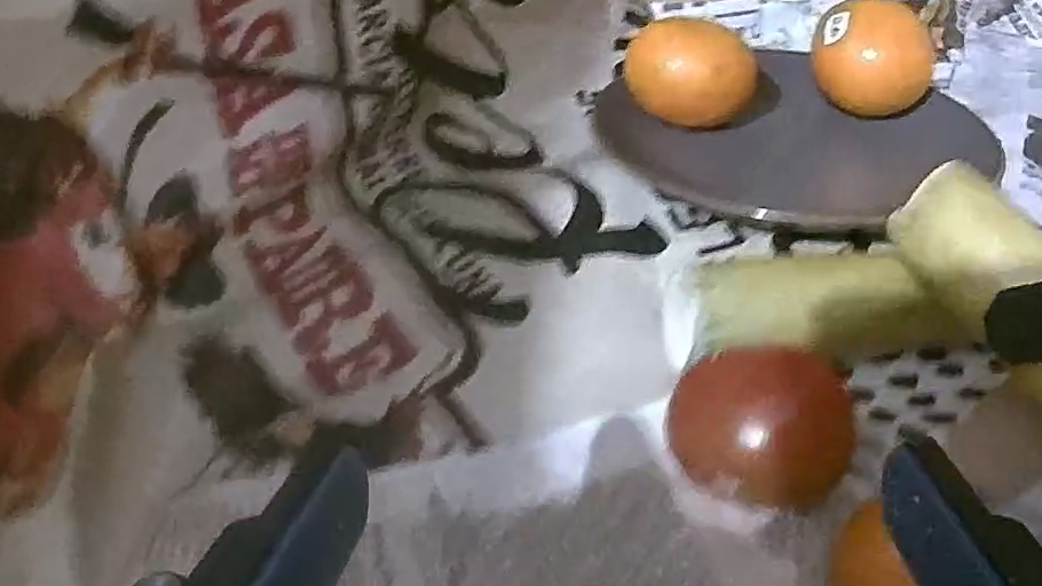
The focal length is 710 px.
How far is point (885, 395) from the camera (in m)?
0.219
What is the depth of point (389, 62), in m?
0.277
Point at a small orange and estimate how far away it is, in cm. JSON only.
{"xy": [869, 561], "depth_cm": 14.7}
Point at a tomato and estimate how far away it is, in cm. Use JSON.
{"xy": [758, 427], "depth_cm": 16.4}
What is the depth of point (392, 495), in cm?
18.4
